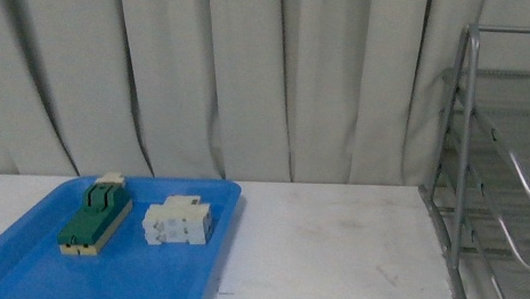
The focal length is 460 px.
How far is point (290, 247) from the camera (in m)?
0.588
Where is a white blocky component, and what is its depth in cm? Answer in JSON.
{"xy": [179, 221], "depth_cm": 57.5}
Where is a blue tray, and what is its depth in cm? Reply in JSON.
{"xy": [22, 296], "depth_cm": 49.7}
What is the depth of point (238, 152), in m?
0.701
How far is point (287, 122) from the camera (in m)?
0.681
